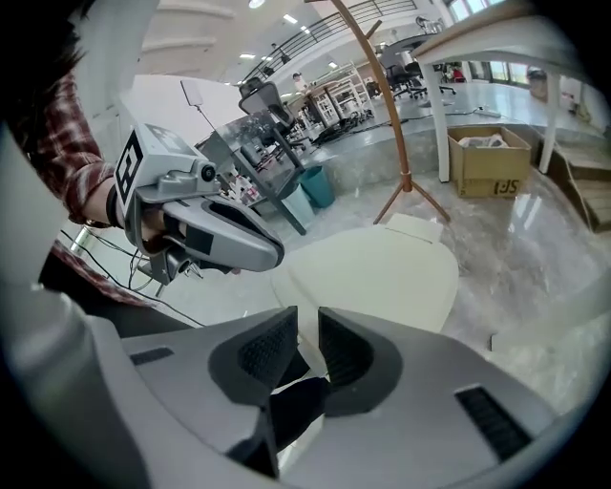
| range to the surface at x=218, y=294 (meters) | 1.22 |
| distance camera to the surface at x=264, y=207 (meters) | 1.77 |
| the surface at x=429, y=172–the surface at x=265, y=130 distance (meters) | 1.19 |
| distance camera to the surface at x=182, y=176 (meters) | 0.11 |
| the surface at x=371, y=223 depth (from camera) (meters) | 0.83 |
